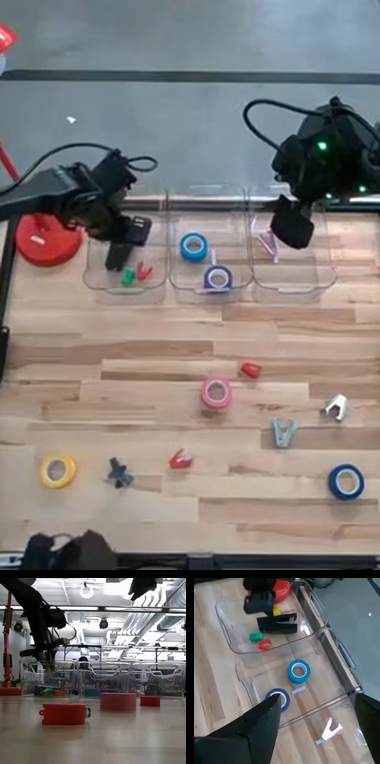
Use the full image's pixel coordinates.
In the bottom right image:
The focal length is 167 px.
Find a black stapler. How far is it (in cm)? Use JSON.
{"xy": [278, 624], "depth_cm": 49.2}
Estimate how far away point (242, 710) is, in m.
0.422
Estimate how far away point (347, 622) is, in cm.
168.8
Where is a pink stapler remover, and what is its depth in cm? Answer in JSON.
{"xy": [330, 729], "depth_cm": 43.3}
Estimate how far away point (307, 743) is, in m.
0.414
